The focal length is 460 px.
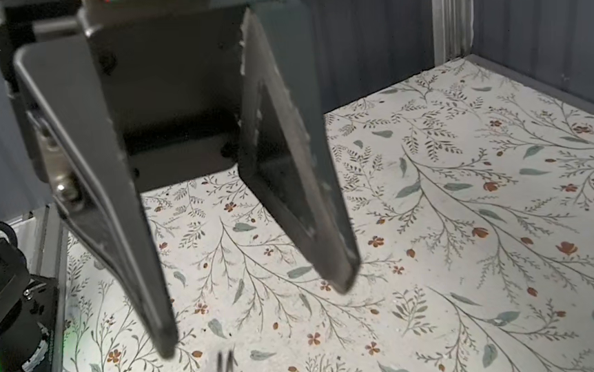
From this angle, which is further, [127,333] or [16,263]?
[127,333]

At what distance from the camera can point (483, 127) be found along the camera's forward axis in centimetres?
67.7

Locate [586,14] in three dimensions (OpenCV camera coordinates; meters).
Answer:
(0.367, -0.210, 0.662)

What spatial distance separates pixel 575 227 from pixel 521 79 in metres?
0.307

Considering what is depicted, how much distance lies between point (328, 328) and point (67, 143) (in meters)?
0.403

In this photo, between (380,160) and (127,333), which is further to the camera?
(380,160)

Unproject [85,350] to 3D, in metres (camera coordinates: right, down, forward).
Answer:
(-0.240, 0.173, 0.498)

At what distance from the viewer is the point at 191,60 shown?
14.7 cm

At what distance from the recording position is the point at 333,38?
0.815 metres

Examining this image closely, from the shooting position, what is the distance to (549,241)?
0.513 meters

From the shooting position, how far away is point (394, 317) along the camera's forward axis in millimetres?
473

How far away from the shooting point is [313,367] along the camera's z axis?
445mm

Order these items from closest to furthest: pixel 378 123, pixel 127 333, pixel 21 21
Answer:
1. pixel 21 21
2. pixel 127 333
3. pixel 378 123

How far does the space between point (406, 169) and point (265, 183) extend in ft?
1.638

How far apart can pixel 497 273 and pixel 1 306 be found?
489 mm

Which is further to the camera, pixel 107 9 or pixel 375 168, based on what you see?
pixel 375 168

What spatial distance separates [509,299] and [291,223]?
38.5 centimetres

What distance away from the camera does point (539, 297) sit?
468mm

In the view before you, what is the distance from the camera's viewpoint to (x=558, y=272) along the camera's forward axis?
1.592 ft

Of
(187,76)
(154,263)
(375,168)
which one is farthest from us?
(375,168)

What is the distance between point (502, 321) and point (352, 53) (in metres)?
0.521

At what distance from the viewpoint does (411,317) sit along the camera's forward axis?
1.544 feet

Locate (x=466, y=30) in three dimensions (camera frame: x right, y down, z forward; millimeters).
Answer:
(293, -263, 875)
